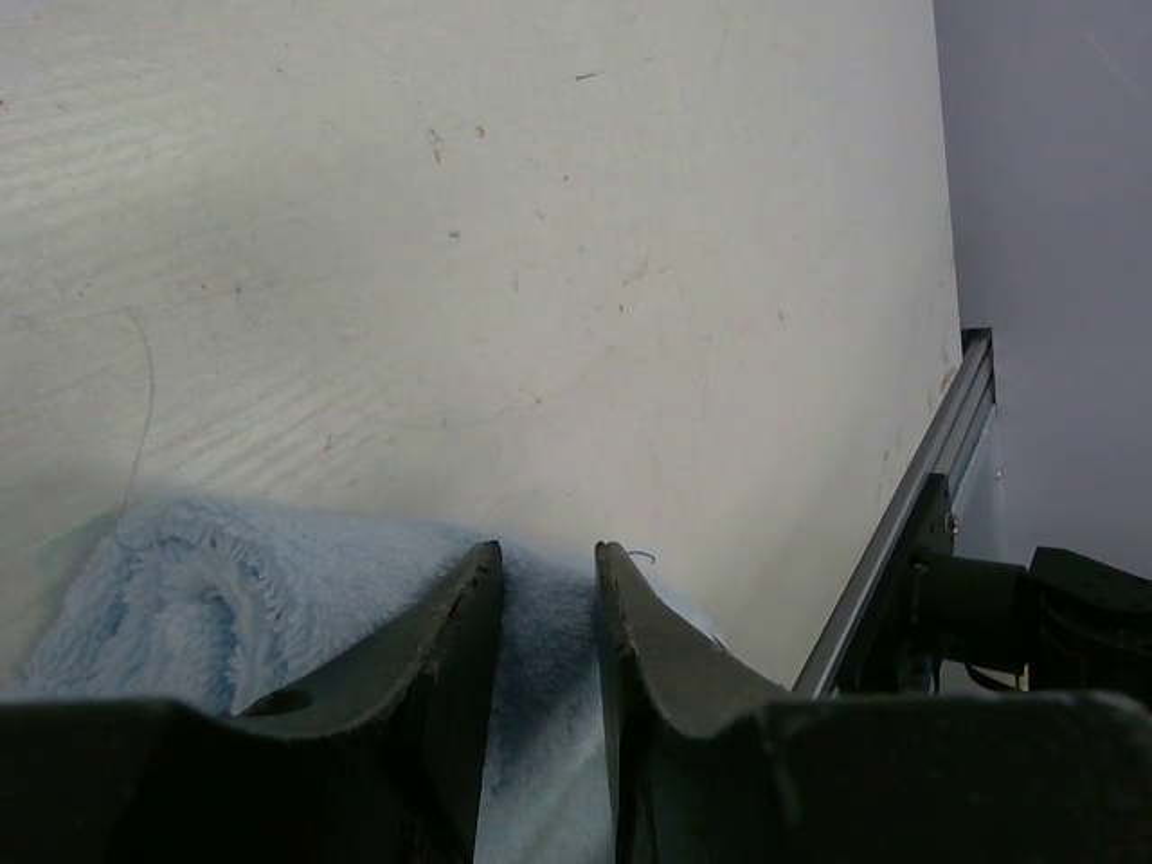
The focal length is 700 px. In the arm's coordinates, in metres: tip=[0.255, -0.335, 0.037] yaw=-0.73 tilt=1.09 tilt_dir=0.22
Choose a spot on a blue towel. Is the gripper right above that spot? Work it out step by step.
Blue towel: pixel (213, 602)
Where the gripper would land: (532, 550)
Error right in the image ≈ -0.060 m
Error up in the image ≈ -0.002 m
Image right, in the arm's axes = (cos(yaw), sin(yaw)) = (cos(-0.73), sin(-0.73)) = (0.745, -0.667)
Image up, in the arm's axes = (-sin(yaw), cos(yaw)) = (0.667, 0.745)
Move = error right × image right + error up × image up = -0.060 × (0.745, -0.667) + (-0.002) × (0.667, 0.745) = (-0.046, 0.039) m
Goal = tip + move = (0.255, -0.335) + (-0.046, 0.039) = (0.209, -0.296) m
Distance to move = √((-0.046)² + 0.039²) = 0.060 m
Lined up (within 0.02 m)? 0.060 ≥ 0.02, so no
